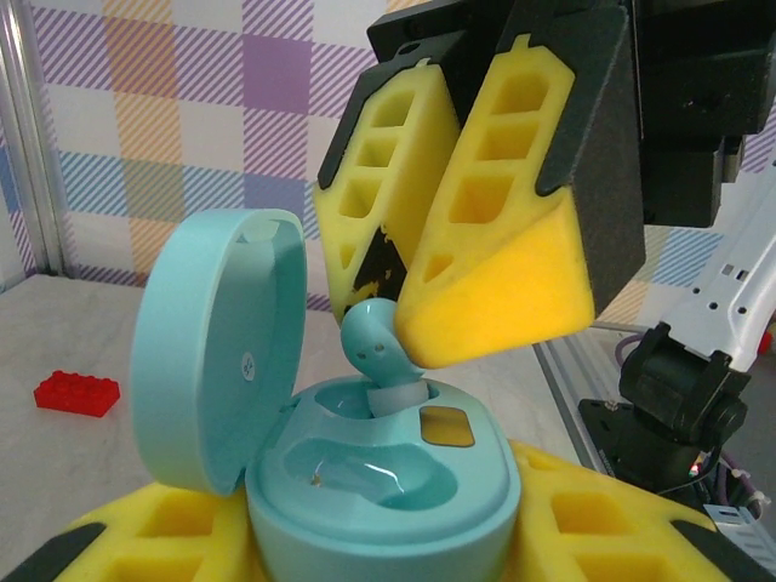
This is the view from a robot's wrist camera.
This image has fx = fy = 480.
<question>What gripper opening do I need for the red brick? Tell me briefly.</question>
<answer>The red brick is approximately 0.036 m in width.</answer>
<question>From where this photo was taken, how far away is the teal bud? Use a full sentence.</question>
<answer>Along the camera's viewing axis, the teal bud is 0.087 m out.</answer>
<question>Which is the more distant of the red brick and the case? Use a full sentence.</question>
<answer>Of the red brick and the case, the more distant from the viewpoint is the red brick.</answer>
